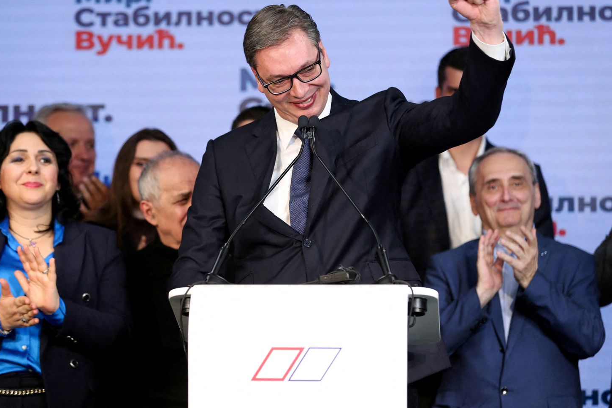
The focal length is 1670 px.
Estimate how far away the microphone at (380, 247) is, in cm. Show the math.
Opposite edges: (307, 119), (389, 283)
Actual size across the line of sight ≈ 42.8 cm
Size in pixels = √((389 - 307)² + (283 - 119)²) = 183 px
Distance = focal length × actual size / size in pixels = 1670 × 42.8 / 183 = 390.6 cm
